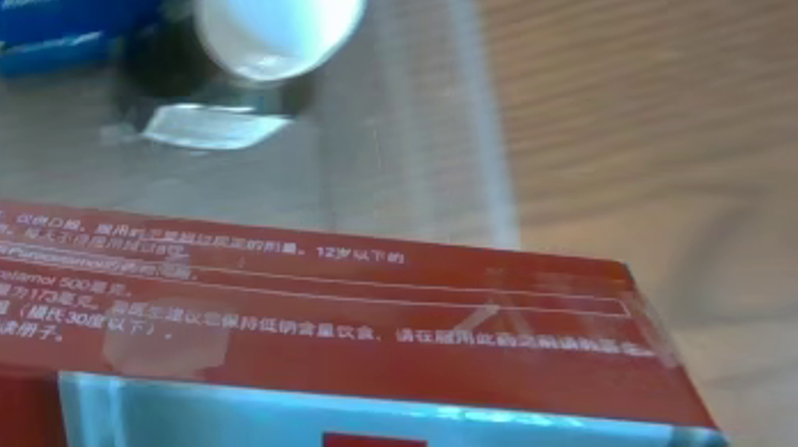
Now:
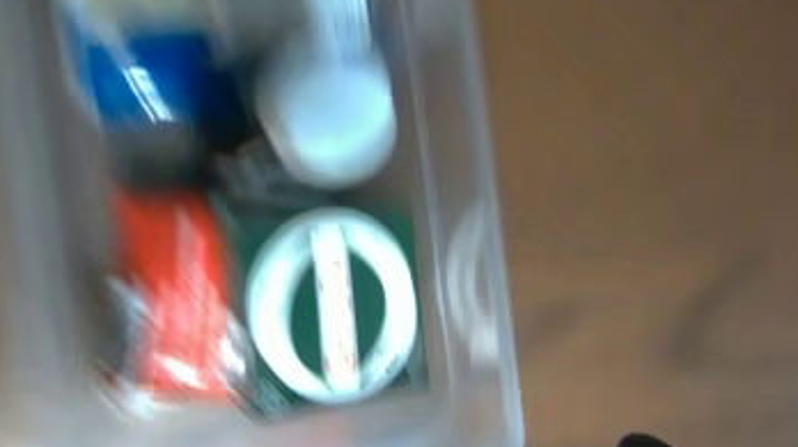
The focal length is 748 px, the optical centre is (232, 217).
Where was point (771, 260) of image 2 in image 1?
[772, 188]
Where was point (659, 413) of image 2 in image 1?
hidden
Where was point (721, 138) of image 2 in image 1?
[710, 55]
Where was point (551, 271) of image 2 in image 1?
[538, 211]
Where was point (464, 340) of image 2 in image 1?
hidden
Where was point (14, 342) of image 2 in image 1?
out of view
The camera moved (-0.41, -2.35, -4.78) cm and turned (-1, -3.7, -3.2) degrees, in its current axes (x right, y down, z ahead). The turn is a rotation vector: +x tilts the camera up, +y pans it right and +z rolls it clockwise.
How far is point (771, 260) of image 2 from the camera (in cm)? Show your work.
In image 1: (772, 188)
Lens distortion: small
Without the rotation = (772, 188) rotated by (1, 3.7, 3.2) degrees = (851, 206)
Disparity in x = 851 - 771 = 80 px
Pixels from centre = 851 - 232 = 619 px
Depth = (focal length * move right - pixels from centre * move ahead) / disparity = (748 * (-0.41) - 619 * (-4.78)) / 80 = (-306.68 - (-2958.82)) / 80 = 2652.14 / 80 = 33.2 cm
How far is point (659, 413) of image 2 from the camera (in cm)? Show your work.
In image 1: hidden, so can't triangulate
Estimated depth: about 32.7 cm
